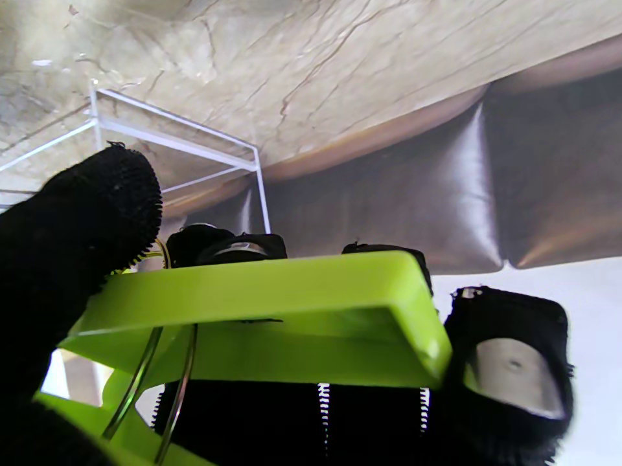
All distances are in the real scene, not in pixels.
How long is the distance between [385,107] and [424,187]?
11.0 cm

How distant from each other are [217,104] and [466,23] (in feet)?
0.77

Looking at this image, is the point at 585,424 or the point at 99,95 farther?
the point at 585,424

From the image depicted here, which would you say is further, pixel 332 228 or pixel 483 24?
pixel 332 228

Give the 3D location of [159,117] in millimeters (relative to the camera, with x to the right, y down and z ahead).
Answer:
(-156, -118, 360)

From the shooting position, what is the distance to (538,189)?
38.9cm

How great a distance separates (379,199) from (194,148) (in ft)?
0.82

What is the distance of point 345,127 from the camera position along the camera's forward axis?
489mm

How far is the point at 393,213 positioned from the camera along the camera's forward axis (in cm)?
48.0

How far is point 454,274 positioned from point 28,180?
0.58 m

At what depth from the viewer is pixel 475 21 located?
295 mm

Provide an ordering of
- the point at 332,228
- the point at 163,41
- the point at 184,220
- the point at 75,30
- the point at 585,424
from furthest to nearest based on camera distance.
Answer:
the point at 184,220, the point at 332,228, the point at 585,424, the point at 163,41, the point at 75,30

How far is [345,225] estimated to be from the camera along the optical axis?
52.1cm

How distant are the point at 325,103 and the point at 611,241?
319 millimetres

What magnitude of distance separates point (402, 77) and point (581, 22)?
0.509ft

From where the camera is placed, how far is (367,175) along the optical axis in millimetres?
510

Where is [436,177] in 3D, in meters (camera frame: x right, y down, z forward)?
(0.156, -0.069, 0.452)

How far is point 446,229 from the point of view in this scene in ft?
1.44

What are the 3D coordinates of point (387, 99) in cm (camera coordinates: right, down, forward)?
(8.9, -15.5, 42.4)

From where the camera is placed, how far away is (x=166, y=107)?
13.61 inches

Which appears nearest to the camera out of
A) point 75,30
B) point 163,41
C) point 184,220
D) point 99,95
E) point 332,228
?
point 75,30

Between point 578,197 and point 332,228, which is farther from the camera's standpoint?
point 332,228

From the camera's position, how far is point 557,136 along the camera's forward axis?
0.39 m
